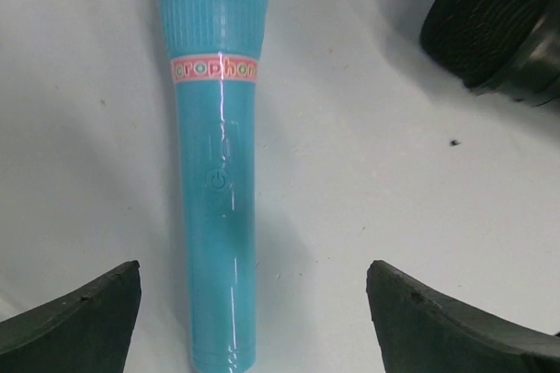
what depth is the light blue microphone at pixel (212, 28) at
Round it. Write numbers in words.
fifteen centimetres
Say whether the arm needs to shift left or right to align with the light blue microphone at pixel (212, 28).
left
